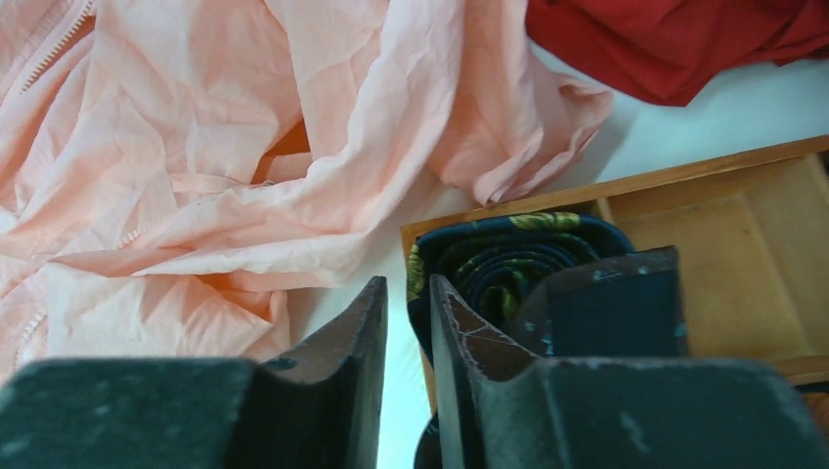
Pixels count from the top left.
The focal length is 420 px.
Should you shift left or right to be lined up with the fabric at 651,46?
Confirmed: right.
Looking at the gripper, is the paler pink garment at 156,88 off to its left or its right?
My answer: left.
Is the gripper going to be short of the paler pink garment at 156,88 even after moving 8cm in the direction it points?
Yes
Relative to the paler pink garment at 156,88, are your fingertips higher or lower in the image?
The fingertips are lower in the image.
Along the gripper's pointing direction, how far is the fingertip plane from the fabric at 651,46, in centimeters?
Around 10.4cm to go.
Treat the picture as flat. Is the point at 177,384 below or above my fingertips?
In the picture, the point at 177,384 is below the fingertips.
